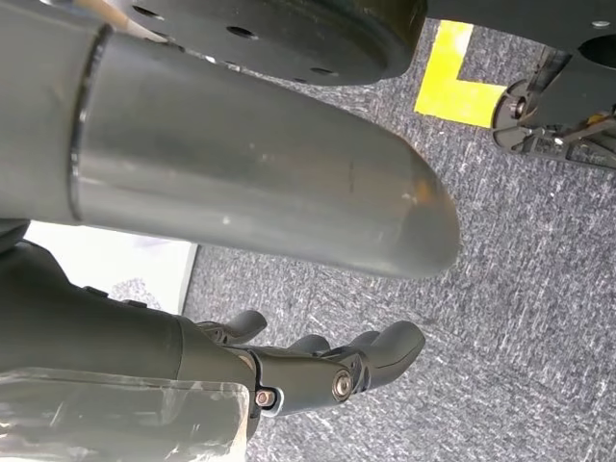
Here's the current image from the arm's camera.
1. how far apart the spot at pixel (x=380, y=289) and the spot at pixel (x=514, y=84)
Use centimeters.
I'd say 38.5 centimeters.
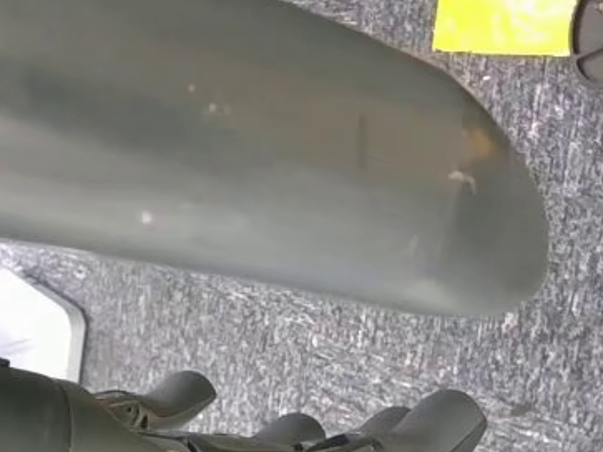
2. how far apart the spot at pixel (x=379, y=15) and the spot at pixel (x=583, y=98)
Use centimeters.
I'd say 23.5 centimeters.
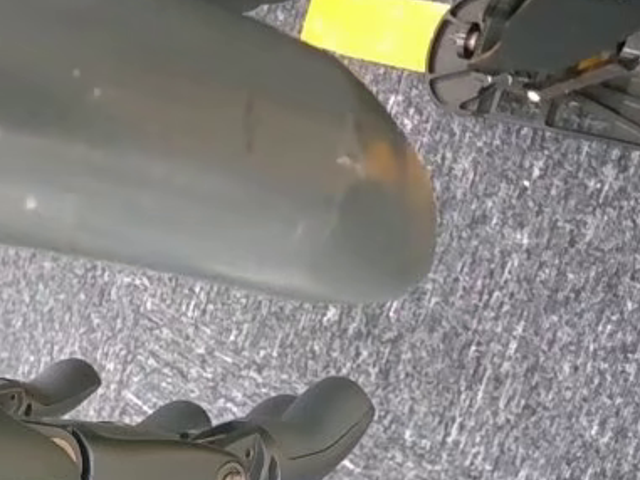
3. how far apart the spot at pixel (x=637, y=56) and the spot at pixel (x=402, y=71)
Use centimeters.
I'd say 32.4 centimeters.
